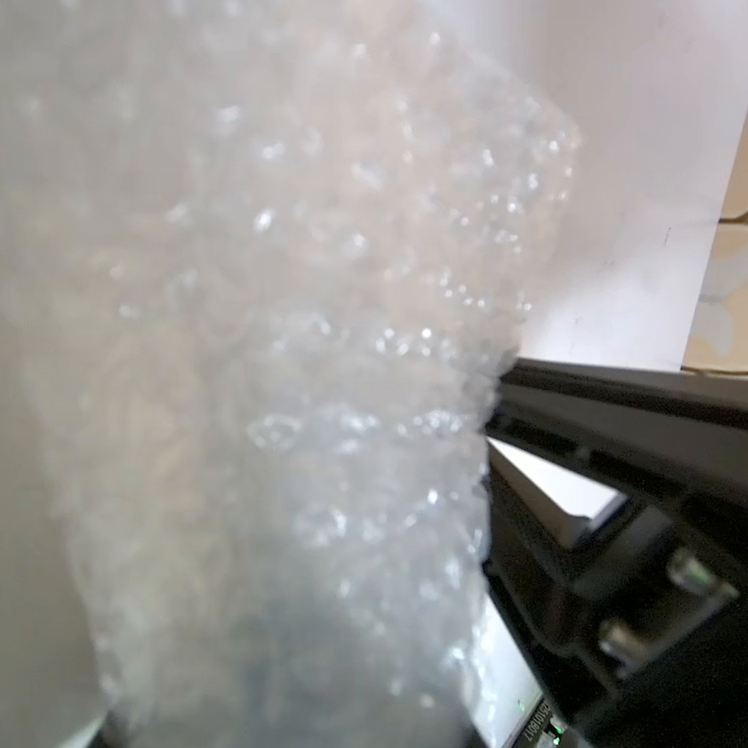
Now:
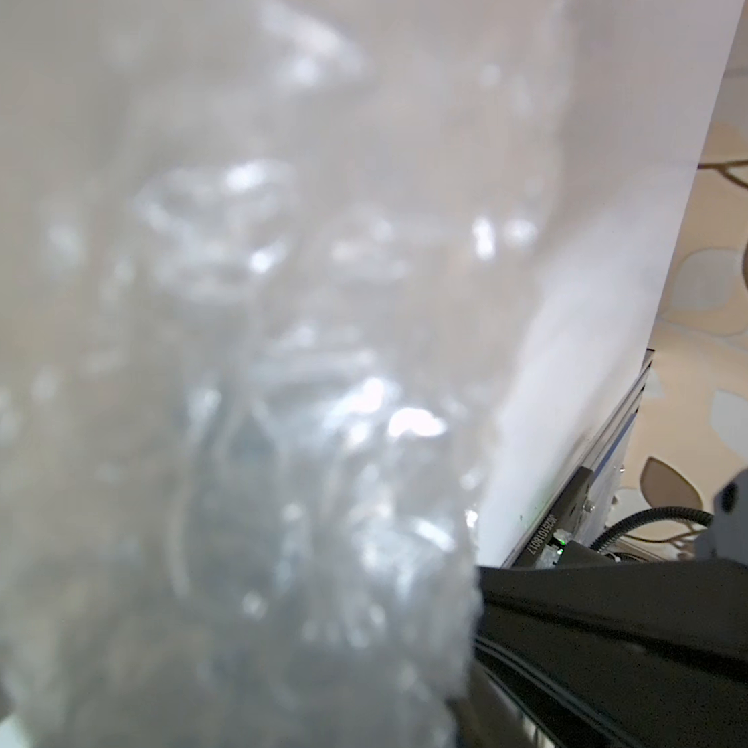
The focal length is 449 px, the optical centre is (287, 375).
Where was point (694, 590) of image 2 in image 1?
moved
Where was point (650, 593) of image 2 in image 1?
moved
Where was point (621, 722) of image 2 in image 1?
moved
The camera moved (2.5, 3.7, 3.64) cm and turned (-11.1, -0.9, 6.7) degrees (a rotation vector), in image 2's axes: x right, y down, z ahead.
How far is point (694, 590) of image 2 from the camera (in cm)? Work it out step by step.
In image 1: it moved, so can't triangulate
Estimated depth ≈ 11.2 cm
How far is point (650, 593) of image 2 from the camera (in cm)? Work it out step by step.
In image 1: it moved, so can't triangulate
Estimated depth ≈ 11.3 cm
